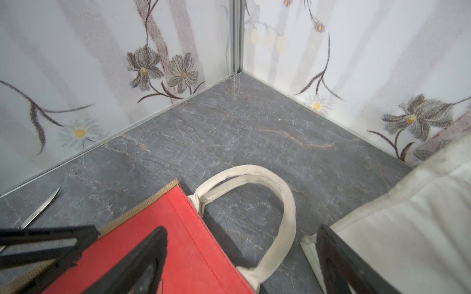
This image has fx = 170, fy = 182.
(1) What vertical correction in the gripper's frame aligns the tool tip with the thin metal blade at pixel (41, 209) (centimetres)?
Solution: Down: 13.2 centimetres.
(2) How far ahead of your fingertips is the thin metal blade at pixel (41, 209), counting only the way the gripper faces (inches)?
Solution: 5.5 inches.
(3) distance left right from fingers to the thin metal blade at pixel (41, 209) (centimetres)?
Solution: Left: 33.7 centimetres.
